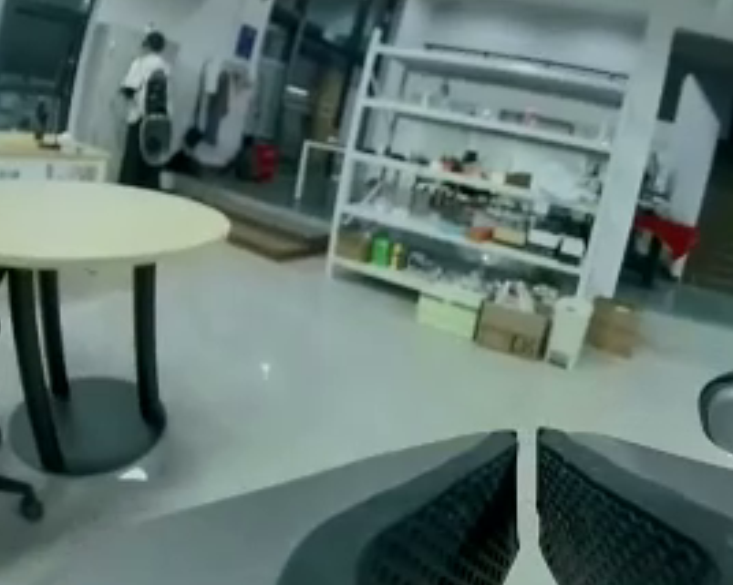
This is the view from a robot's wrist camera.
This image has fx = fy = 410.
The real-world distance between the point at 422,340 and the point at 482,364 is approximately 42 cm.
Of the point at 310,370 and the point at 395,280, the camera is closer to the point at 310,370.
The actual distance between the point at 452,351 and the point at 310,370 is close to 86 cm.
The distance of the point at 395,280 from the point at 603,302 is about 155 cm.
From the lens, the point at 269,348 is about 228 cm away.
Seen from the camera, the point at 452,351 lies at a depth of 249 cm.
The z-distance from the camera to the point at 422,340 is 259 cm.
